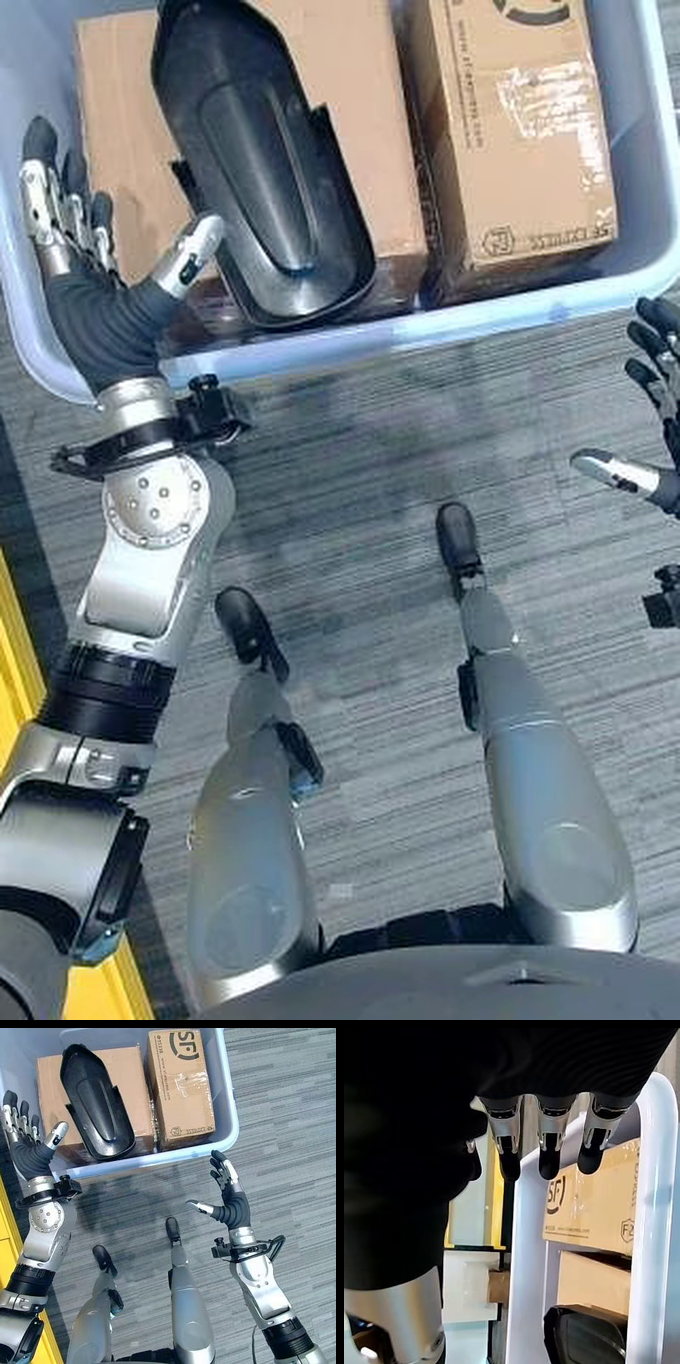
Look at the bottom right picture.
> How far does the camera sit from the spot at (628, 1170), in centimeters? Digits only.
27.4
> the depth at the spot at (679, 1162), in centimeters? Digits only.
21.9
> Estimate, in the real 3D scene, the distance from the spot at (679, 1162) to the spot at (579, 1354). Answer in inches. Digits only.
12.1
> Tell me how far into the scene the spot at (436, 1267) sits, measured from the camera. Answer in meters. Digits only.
0.076
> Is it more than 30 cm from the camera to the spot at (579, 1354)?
Yes.
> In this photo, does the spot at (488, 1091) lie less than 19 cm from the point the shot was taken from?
Yes.
